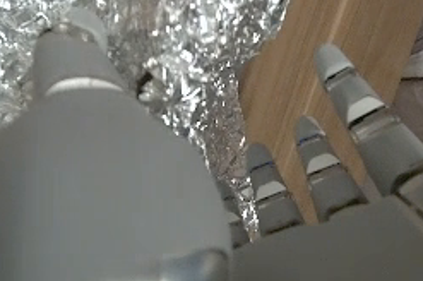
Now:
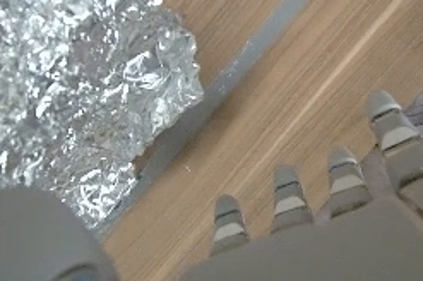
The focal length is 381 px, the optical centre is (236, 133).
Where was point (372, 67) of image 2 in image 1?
[371, 1]
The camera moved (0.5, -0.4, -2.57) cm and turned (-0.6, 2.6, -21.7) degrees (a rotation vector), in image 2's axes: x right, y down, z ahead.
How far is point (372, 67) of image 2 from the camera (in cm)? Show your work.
Same point in image 1: (371, 1)
Lens distortion: small, but non-square pixels can throw off triangulation
Depth: about 38.5 cm
